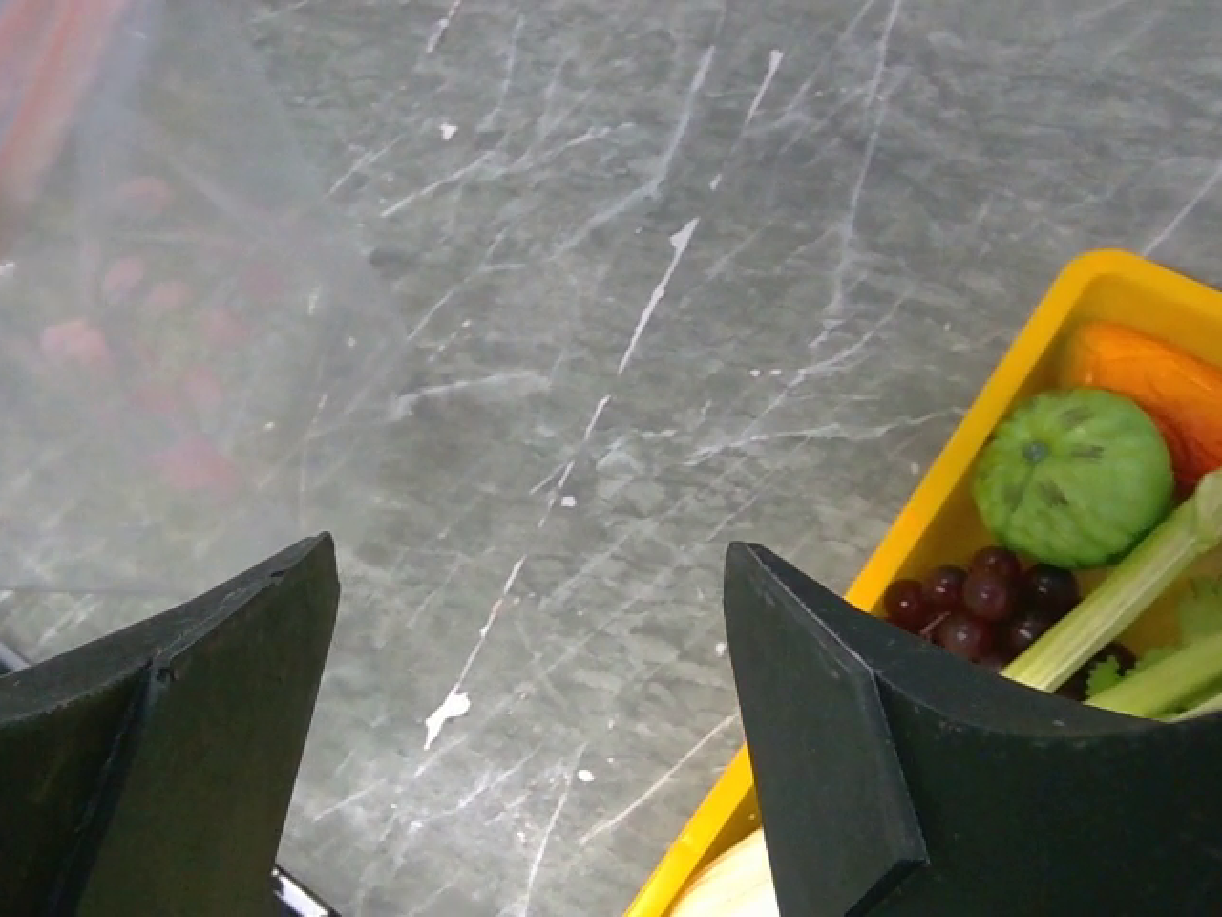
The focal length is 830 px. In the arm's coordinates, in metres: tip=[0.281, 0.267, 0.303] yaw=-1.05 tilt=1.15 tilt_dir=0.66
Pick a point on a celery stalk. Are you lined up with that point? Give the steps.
Celery stalk: at (1192, 530)
Going straight down, the gripper lands at: (732, 633)
Offset right in the image ≈ 0.177 m
Offset up in the image ≈ 0.030 m
Image right, in the arm's axes = (cos(yaw), sin(yaw)) = (cos(-1.05), sin(-1.05)) = (0.498, -0.867)
Image up, in the arm's axes = (-sin(yaw), cos(yaw)) = (0.867, 0.498)
Move = offset right × image right + offset up × image up = 0.177 × (0.498, -0.867) + 0.030 × (0.867, 0.498) = (0.114, -0.139) m
Goal = tip + move = (0.281, 0.267) + (0.114, -0.139) = (0.395, 0.128) m
Distance to move = √(0.114² + (-0.139)²) = 0.180 m
Lined up (within 0.02 m)? 0.180 ≥ 0.02, so no
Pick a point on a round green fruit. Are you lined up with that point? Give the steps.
Round green fruit: at (1074, 467)
Going straight down, the gripper lands at: (732, 633)
Offset right in the image ≈ 0.141 m
Offset up in the image ≈ 0.055 m
Image right, in the arm's axes = (cos(yaw), sin(yaw)) = (cos(-1.05), sin(-1.05)) = (0.498, -0.867)
Image up, in the arm's axes = (-sin(yaw), cos(yaw)) = (0.867, 0.498)
Move = offset right × image right + offset up × image up = 0.141 × (0.498, -0.867) + 0.055 × (0.867, 0.498) = (0.118, -0.095) m
Goal = tip + move = (0.281, 0.267) + (0.118, -0.095) = (0.399, 0.172) m
Distance to move = √(0.118² + (-0.095)²) = 0.151 m
Lined up (within 0.02 m)? 0.151 ≥ 0.02, so no
